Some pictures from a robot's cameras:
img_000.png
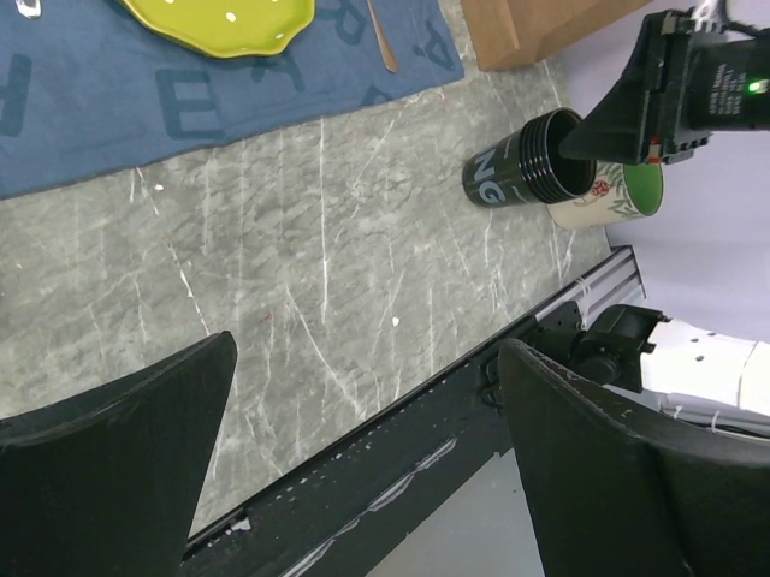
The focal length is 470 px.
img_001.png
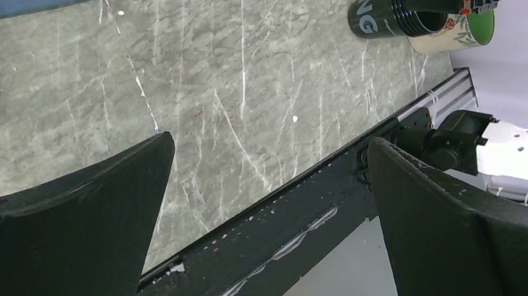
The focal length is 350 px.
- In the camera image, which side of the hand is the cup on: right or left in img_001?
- Right.
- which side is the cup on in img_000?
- Right.
